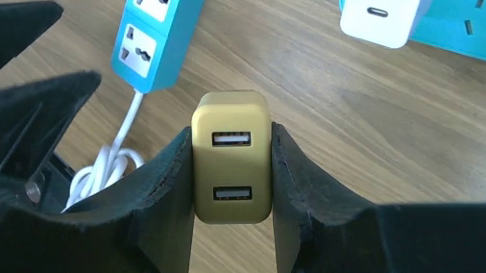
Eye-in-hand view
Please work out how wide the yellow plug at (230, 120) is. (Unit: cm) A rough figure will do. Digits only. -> 2
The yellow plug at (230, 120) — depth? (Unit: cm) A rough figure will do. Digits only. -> 12
